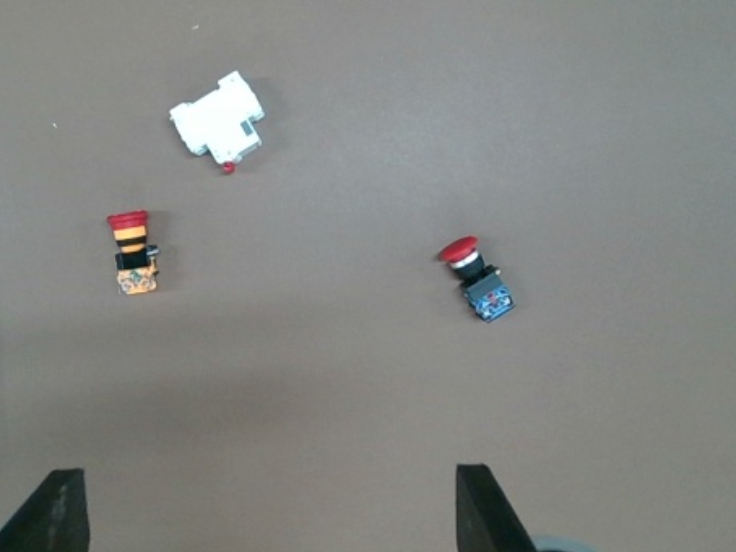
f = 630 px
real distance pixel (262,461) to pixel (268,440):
2 cm
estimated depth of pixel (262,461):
63 cm
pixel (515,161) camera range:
62 cm
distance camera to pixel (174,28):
58 cm
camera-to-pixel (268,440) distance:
63 cm
